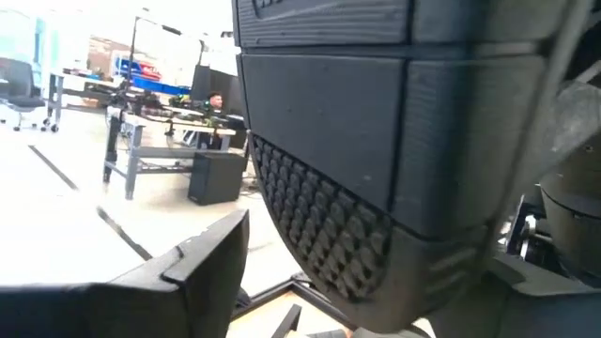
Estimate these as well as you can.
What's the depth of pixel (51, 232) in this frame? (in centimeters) 223.6
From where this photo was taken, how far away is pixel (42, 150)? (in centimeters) 384.2
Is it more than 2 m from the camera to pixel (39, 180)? Yes.
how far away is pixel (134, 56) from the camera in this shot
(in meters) 3.661
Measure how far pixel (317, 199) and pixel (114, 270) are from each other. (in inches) 94.3
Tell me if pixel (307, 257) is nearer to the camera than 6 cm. No.
